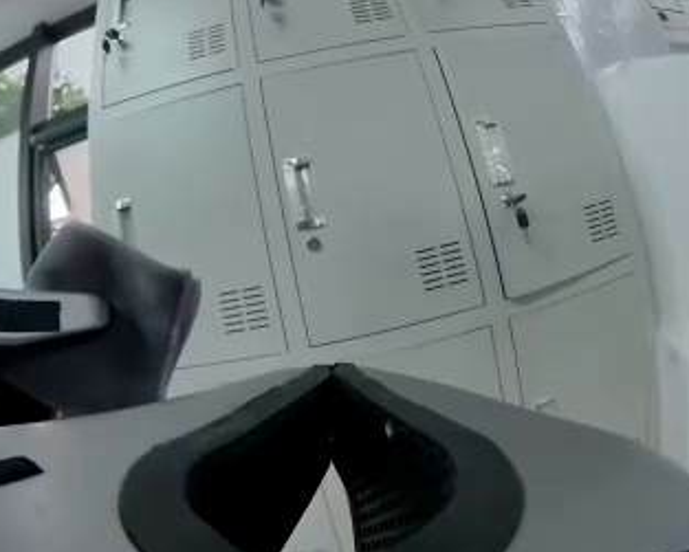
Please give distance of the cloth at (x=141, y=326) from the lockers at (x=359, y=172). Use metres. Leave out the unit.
0.357
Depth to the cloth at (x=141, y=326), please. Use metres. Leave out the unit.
0.196
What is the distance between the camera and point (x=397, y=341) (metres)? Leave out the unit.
0.474
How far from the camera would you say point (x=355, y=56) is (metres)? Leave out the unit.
0.451
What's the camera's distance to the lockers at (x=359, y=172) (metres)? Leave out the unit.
0.461
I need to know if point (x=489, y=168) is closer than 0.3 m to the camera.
Nope.
